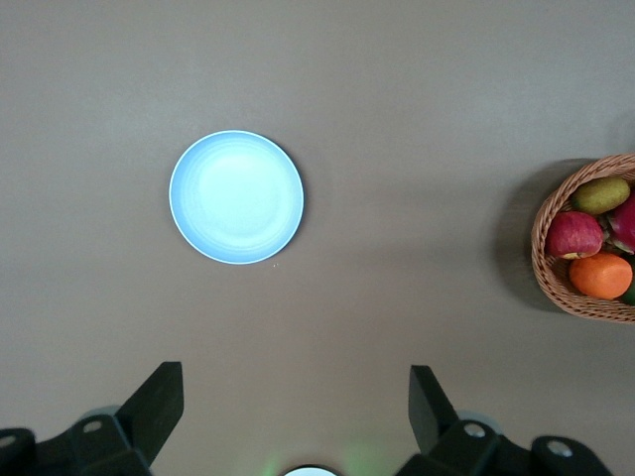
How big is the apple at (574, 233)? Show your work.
Physical size ≈ 6.5 cm
Edges: (574, 211), (574, 258)
Size in the image = 258 − 211 = 47 px
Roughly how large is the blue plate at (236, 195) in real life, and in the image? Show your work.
Physical size ≈ 19.8 cm
Edges: (170, 197), (303, 197)
Size in the image = 303 − 170 = 133 px
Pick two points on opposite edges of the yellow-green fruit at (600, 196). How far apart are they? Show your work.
Physical size ≈ 4.5 cm
Edges: (594, 180), (606, 210)
Size in the image = √((606 − 594)² + (210 − 180)²) = 32 px
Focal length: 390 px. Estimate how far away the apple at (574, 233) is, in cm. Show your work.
Depth = focal length × physical size ÷ size in the image = 390 × 6.5 ÷ 47 = 53.9 cm
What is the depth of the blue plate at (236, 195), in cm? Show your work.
Depth = focal length × physical size ÷ size in the image = 390 × 19.8 ÷ 133 = 58.1 cm
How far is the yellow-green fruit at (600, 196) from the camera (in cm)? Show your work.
Depth = focal length × physical size ÷ size in the image = 390 × 4.5 ÷ 32 = 54.8 cm
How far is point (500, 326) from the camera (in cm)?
64.2
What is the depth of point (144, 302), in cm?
63.2
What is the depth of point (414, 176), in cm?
58.5
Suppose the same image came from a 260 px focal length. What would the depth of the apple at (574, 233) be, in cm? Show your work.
Depth = focal length × physical size ÷ size in the image = 260 × 6.5 ÷ 47 = 36.0 cm
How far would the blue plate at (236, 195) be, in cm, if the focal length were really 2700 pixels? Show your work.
Depth = focal length × physical size ÷ size in the image = 2700 × 19.8 ÷ 133 = 402.0 cm
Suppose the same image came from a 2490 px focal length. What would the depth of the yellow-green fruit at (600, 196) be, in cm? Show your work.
Depth = focal length × physical size ÷ size in the image = 2490 × 4.5 ÷ 32 = 350.2 cm
